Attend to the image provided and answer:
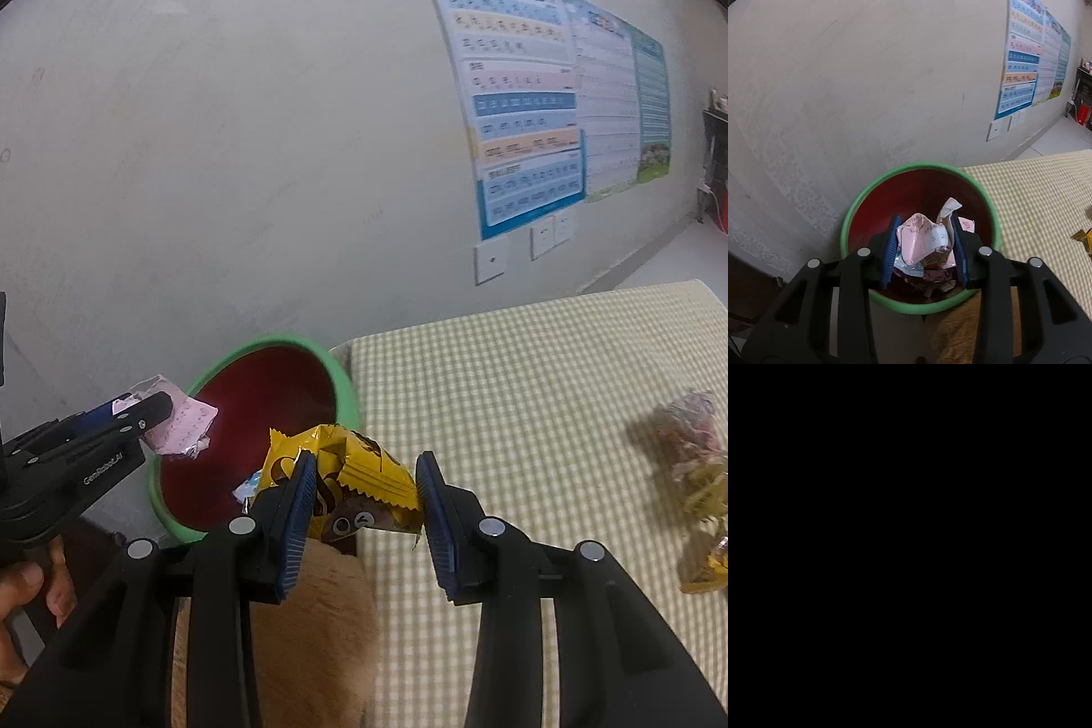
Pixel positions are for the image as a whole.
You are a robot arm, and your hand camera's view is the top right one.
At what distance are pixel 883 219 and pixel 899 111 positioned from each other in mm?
239

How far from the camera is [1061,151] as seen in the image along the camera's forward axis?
1039mm

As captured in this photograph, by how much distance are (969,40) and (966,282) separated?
0.48 meters

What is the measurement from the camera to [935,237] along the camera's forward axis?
0.10 m

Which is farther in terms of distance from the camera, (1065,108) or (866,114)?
(1065,108)

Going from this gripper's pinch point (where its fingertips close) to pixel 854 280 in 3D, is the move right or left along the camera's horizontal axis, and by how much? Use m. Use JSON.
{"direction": "left", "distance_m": 0.035}

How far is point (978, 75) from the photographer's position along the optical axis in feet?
1.32

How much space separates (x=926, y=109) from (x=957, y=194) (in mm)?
223

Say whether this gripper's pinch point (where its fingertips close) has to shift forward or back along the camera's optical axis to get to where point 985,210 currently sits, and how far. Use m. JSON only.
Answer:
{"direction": "forward", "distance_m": 0.119}

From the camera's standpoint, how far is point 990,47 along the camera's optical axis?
34.8cm

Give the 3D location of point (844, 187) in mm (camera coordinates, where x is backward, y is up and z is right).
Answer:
(-407, -13, -163)

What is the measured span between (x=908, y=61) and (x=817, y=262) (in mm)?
359

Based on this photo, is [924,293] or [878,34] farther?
[924,293]

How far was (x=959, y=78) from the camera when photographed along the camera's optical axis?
37.9cm

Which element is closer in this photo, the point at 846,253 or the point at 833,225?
the point at 846,253

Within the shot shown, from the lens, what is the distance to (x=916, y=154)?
47.8 centimetres

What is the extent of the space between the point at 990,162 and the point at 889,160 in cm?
60.3

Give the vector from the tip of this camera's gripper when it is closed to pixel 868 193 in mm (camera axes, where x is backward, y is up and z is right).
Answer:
(-176, 10, -87)

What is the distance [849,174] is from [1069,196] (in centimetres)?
52.2

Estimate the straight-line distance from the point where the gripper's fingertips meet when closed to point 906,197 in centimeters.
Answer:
23.3

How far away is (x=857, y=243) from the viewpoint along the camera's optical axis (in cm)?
28.3

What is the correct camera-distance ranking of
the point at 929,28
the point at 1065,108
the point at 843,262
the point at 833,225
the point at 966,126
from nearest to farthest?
the point at 843,262
the point at 929,28
the point at 833,225
the point at 966,126
the point at 1065,108

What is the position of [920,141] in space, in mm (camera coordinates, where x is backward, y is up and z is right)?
(-455, 110, 28)

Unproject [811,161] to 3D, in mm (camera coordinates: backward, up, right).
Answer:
(-316, 41, -206)

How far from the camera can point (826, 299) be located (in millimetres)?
60

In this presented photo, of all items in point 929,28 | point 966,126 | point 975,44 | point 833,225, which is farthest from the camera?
point 966,126

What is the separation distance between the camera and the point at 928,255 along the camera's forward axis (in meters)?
0.09
